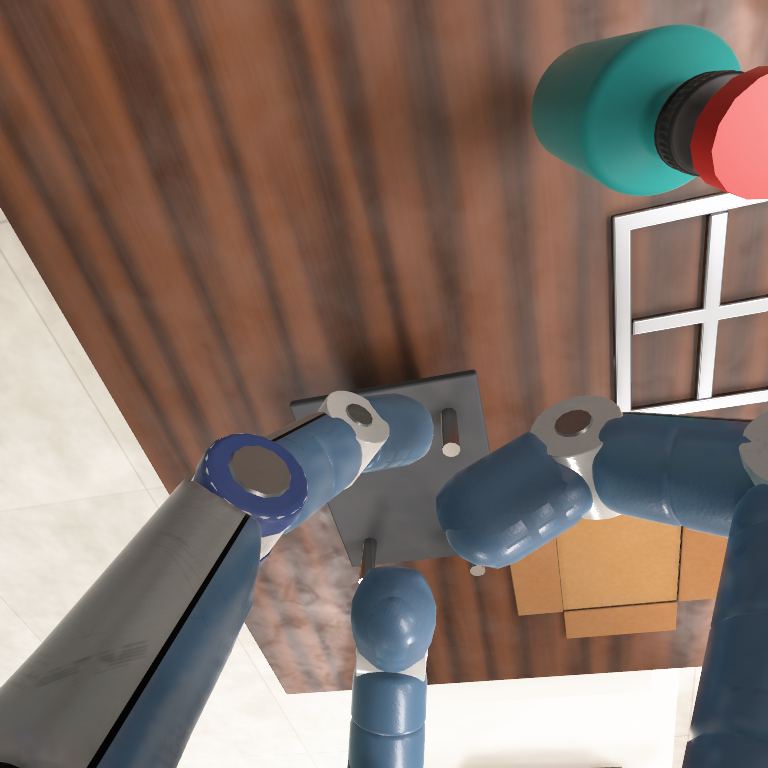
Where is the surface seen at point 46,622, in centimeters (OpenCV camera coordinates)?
(-127.4, 90.0, 194.2)

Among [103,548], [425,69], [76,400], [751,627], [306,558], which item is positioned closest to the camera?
[751,627]

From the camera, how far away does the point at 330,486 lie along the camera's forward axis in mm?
97

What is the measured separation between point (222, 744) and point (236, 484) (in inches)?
113.14

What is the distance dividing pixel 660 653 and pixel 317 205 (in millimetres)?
633

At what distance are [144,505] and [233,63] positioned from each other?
60.14 inches

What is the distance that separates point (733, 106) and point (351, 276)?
0.30 meters

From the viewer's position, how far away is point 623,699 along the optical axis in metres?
0.96

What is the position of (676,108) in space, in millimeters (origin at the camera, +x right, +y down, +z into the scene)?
(85, -80, 149)

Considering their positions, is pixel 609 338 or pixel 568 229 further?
pixel 609 338

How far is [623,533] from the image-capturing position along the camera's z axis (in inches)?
20.21

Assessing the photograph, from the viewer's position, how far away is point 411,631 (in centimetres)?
10.2

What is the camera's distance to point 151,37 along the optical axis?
32.7 centimetres

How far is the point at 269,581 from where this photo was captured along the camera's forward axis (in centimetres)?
59.2

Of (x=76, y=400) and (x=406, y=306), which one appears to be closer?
(x=406, y=306)

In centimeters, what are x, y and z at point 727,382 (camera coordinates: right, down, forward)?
(28.3, -0.1, 42.4)

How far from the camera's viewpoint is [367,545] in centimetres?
44.0

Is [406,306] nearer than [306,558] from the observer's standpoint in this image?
Yes

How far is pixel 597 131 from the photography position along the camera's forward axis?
0.19 metres

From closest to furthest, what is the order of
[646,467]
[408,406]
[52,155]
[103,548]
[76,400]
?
[646,467] → [408,406] → [52,155] → [76,400] → [103,548]

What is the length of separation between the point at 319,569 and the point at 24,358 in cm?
118.8

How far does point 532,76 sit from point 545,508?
0.33 m

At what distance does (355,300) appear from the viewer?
409mm
